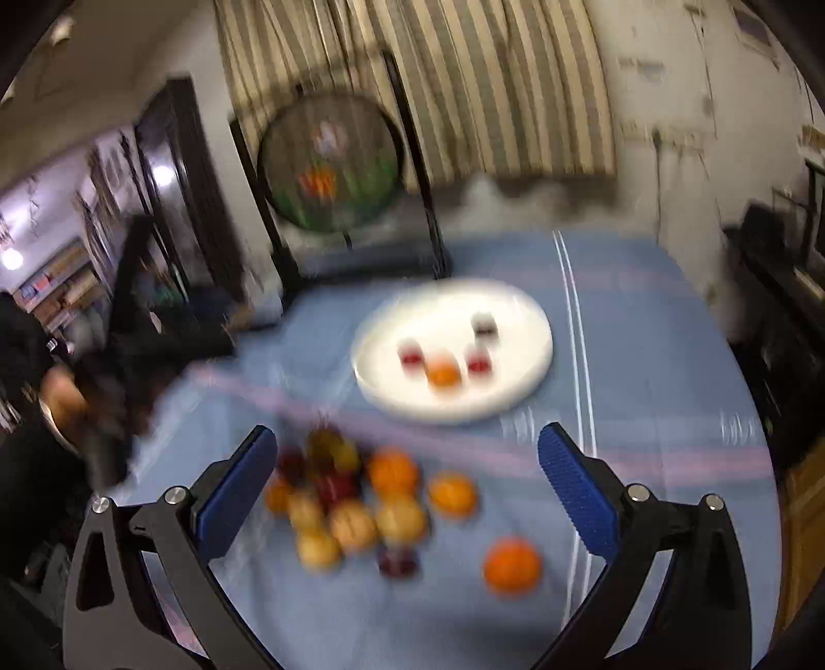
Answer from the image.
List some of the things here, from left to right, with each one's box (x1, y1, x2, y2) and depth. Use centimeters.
- black stand: [230, 47, 452, 313], 54.6 cm
- round decorative screen: [257, 92, 404, 233], 49.0 cm
- orange fruit: [265, 476, 292, 514], 27.6 cm
- dark red fruit: [276, 449, 306, 486], 30.6 cm
- dark red fruit: [316, 473, 360, 511], 26.4 cm
- white round plate: [351, 279, 553, 423], 49.0 cm
- orange fruit: [368, 448, 419, 499], 26.4 cm
- dark red fruit: [378, 548, 419, 579], 20.6 cm
- dark red fruit: [398, 343, 424, 368], 40.5 cm
- orange fruit: [425, 355, 462, 389], 35.6 cm
- orange fruit: [428, 472, 478, 519], 23.8 cm
- dark red fruit: [466, 350, 492, 376], 36.2 cm
- orange fruit: [483, 538, 542, 596], 17.2 cm

